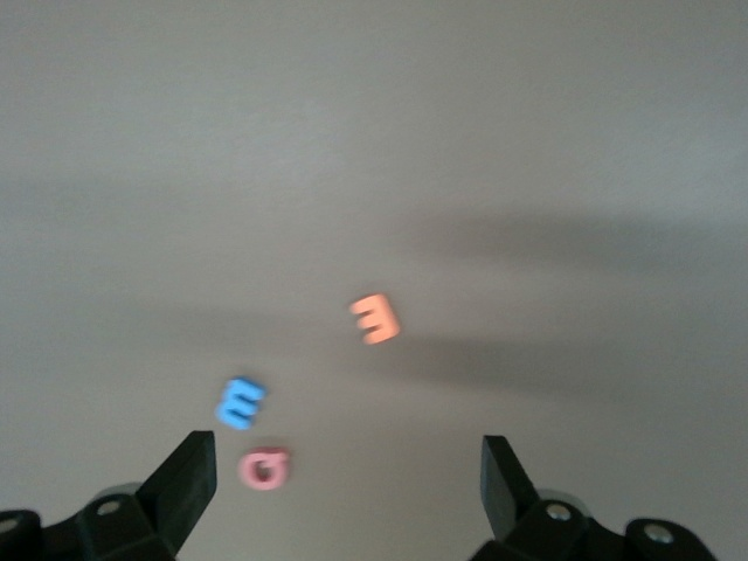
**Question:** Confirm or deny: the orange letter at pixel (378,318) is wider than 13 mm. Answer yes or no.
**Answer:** yes

